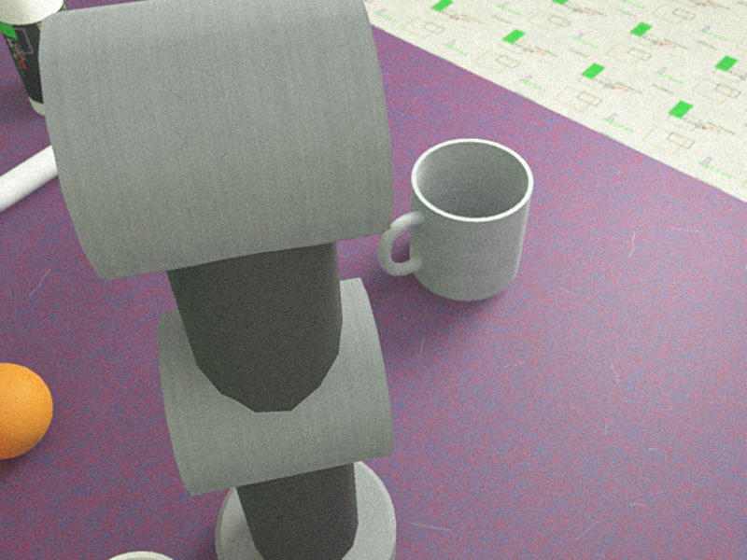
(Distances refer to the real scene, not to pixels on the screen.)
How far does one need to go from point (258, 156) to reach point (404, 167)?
535 mm

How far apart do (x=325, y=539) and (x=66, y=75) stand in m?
0.304

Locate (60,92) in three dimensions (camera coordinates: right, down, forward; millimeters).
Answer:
(-84, -50, 218)

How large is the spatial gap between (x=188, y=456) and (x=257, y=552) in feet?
0.574

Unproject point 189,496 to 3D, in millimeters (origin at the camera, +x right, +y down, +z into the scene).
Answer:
(-124, 145, 547)

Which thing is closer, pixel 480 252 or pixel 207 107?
pixel 207 107

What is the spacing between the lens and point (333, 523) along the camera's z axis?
43.7 cm

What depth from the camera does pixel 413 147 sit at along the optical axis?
771 mm

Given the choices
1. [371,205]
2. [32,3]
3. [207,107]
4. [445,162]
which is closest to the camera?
[207,107]

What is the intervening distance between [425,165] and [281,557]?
31.6 cm

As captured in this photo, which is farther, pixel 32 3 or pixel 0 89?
pixel 0 89

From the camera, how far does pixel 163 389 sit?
1.088ft

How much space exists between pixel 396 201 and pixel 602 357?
228 mm

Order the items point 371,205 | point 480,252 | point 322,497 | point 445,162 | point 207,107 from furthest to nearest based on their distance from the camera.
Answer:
point 445,162
point 480,252
point 322,497
point 371,205
point 207,107

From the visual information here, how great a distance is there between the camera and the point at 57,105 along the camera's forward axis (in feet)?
0.713

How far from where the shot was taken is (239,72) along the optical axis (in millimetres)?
224

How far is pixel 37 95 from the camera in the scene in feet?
2.604

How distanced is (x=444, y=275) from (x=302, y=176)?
409 mm

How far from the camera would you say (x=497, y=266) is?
626mm

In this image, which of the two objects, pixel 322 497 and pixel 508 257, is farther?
pixel 508 257

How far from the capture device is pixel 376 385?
13.42 inches

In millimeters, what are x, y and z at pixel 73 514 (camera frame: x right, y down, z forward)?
(-199, 155, 540)

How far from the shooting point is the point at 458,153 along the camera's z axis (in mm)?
646
